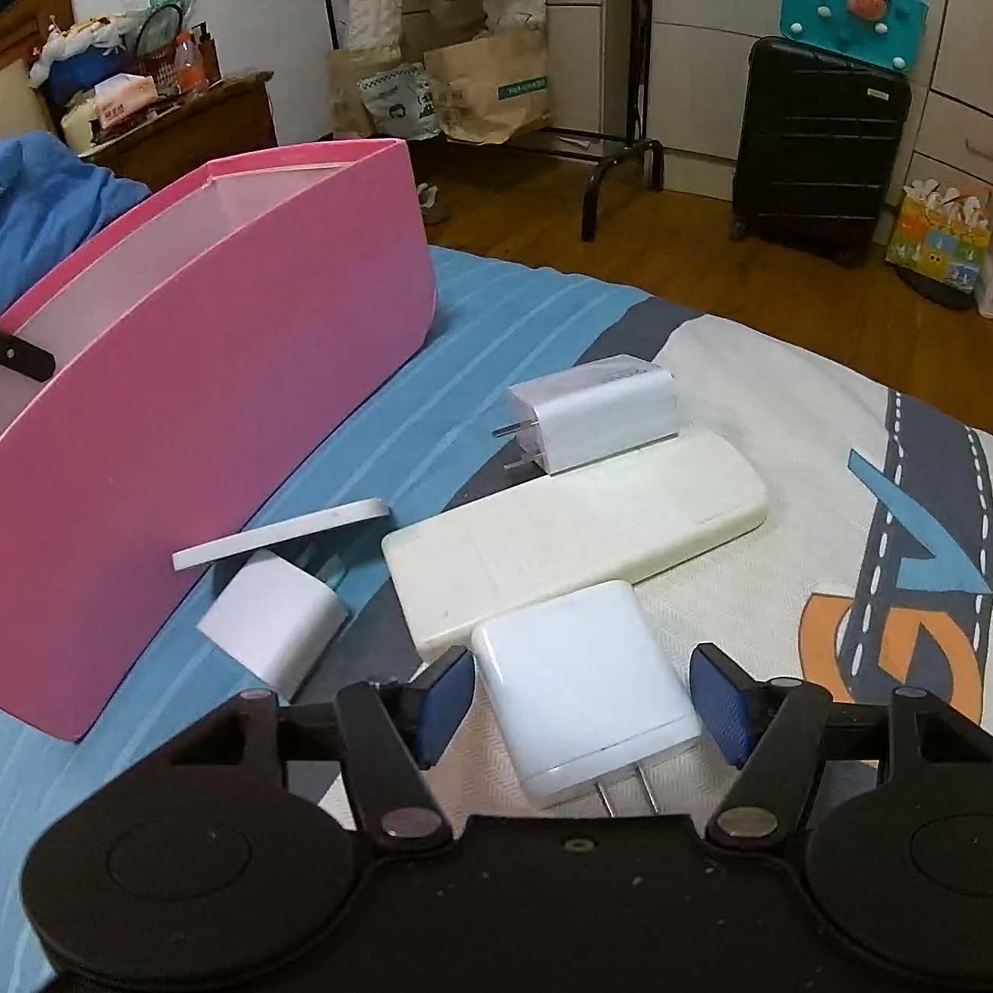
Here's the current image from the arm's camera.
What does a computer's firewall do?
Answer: Filters network traffic
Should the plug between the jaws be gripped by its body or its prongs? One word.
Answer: Body
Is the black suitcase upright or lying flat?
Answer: The black suitcase is standing upright.
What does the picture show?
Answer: A black gripper is positioned around a white plug adapter on a patterned bed, with other white items, a pink bin and a cluttered room around it.
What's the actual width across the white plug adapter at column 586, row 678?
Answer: It's about 2.0 in across.
